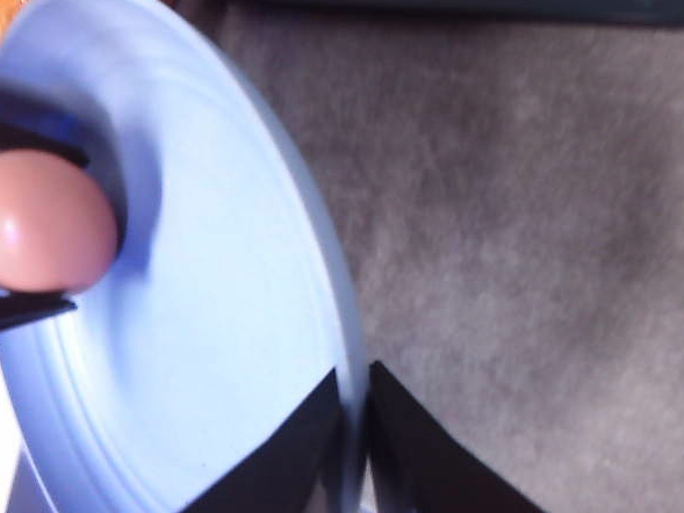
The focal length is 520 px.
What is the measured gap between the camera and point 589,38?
0.187 metres

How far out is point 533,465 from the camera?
0.195m

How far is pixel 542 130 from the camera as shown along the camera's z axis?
0.196m

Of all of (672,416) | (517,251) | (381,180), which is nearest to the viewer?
(672,416)

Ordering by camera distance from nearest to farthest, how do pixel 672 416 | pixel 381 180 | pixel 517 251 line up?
pixel 672 416 → pixel 517 251 → pixel 381 180

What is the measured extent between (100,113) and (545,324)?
172 mm

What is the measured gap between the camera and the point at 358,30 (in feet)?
0.802

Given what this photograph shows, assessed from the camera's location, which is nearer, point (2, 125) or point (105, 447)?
point (2, 125)

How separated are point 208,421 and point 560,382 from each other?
124mm

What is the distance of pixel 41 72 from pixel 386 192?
13.5 cm

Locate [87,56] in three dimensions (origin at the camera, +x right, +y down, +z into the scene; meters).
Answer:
(-0.076, -0.060, 0.159)

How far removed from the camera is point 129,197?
0.604 ft

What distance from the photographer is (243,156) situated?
136 mm

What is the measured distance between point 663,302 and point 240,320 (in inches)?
5.41

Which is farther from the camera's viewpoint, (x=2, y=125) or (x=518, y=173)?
(x=518, y=173)

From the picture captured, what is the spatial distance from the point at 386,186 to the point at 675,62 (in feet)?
0.378

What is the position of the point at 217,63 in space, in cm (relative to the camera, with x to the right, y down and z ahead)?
(-2.3, -3.6, 10.0)

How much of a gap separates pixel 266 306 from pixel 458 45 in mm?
142

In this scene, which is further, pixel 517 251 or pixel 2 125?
pixel 517 251

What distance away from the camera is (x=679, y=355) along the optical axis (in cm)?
17.0

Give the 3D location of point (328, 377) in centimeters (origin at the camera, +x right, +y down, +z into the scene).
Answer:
(-0.3, 2.6, 11.5)

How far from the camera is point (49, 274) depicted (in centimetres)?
16.7

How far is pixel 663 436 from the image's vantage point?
0.172 meters
